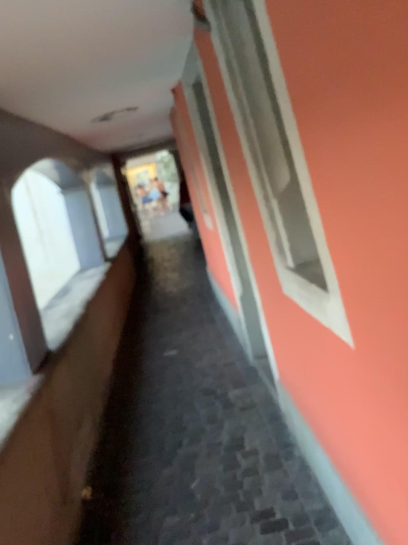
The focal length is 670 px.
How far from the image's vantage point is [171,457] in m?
3.37

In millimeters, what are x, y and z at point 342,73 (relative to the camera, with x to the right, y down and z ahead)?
(230, -329, 1104)

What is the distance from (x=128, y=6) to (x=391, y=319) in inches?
63.0

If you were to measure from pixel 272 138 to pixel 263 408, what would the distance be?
1.98m

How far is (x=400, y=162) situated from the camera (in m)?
0.97

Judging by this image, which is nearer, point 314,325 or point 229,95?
point 314,325

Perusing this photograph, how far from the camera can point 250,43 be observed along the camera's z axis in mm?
2024

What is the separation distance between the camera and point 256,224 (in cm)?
262

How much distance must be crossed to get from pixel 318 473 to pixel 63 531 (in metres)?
1.05

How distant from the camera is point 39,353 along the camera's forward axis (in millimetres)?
3349

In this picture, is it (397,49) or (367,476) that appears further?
(367,476)

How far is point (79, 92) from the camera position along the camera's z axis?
3766 mm

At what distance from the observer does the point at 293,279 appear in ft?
7.56

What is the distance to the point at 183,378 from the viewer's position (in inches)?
178

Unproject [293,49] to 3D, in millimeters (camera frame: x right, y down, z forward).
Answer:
(190, -472, 1401)

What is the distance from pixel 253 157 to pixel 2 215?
4.24ft

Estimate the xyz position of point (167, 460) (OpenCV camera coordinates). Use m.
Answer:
(-0.18, 0.93, 3.35)

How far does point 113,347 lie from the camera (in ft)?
16.3

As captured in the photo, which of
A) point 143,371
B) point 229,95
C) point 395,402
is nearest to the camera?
point 395,402

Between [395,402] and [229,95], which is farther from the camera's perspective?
[229,95]

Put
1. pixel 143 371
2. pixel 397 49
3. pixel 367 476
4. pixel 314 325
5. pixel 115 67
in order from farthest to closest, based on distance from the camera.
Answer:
pixel 143 371
pixel 115 67
pixel 314 325
pixel 367 476
pixel 397 49

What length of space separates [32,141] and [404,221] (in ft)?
12.0

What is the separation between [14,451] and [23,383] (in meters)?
0.59
